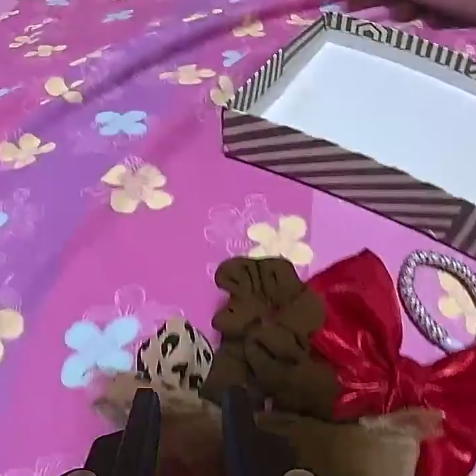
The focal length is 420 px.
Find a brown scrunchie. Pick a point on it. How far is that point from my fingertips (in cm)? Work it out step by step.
Where the fingertips would meet: at (192, 402), depth ≈ 13.1 cm
Brown scrunchie: at (266, 323), depth ≈ 15.6 cm
Ahead = object depth − fingertip depth = 15.6 − 13.1 = 2.5 cm
Right of the fingertips ≈ 2.8 cm
Down from the fingertips ≈ -2.3 cm
Distance = √(ahead² + right² + down²) = √(2.5² + 2.8² + (-2.3)²) = 4.4 cm
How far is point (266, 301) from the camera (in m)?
0.16
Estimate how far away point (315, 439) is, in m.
0.12
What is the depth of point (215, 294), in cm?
20.5
